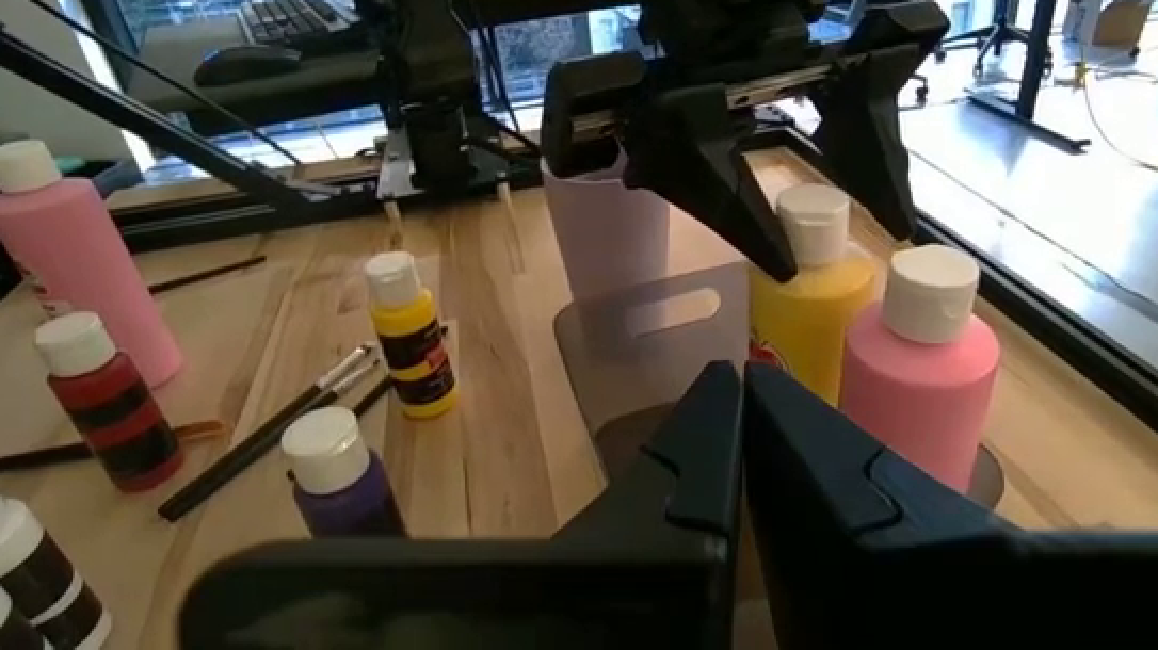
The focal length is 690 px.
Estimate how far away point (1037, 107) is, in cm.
335.4
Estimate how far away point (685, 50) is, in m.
0.276
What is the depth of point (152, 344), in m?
0.443
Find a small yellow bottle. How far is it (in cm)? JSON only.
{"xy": [401, 299], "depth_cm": 37.5}
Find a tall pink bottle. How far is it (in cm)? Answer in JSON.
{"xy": [52, 222], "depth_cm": 38.2}
